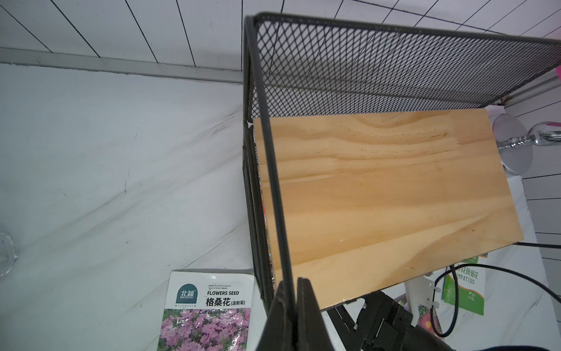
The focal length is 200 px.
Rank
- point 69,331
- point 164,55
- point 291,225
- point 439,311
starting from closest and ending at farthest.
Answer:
point 291,225 → point 69,331 → point 164,55 → point 439,311

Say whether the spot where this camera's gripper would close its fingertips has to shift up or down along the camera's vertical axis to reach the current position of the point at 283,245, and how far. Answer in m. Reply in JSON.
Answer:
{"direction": "up", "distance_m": 0.029}

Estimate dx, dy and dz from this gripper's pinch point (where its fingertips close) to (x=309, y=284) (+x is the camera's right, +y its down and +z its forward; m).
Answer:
(0.009, -0.013, -0.023)

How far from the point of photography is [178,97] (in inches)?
12.31

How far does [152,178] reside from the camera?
0.282 meters

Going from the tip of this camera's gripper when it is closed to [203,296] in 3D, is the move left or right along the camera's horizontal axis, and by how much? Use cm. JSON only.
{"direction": "left", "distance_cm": 11.2}

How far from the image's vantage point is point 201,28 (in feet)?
0.906

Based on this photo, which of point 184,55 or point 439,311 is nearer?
point 184,55

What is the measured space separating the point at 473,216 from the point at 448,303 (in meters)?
0.301

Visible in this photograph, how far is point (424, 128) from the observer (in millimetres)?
200

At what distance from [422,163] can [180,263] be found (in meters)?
0.318

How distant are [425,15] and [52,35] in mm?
532

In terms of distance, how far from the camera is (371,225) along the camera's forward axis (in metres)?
0.169

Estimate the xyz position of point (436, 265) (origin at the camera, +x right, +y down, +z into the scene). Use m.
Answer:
(0.139, 0.077, 0.178)

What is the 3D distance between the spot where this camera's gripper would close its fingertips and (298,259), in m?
0.057

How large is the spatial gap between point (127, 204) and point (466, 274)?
0.627 meters

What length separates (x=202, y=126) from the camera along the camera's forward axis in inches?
12.35

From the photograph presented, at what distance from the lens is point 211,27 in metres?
0.276

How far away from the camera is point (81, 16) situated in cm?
24.8

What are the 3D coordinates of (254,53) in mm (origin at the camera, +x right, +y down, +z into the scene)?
(-11, -41, 71)

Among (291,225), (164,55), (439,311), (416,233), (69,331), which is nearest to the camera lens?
(291,225)

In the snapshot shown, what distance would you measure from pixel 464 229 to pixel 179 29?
1.346 feet

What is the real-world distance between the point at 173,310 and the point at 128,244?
0.336 ft

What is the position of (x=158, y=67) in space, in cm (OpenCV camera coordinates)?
(-20.2, -16.1, 31.4)

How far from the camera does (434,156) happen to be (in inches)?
7.75

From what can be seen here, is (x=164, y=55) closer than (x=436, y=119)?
No
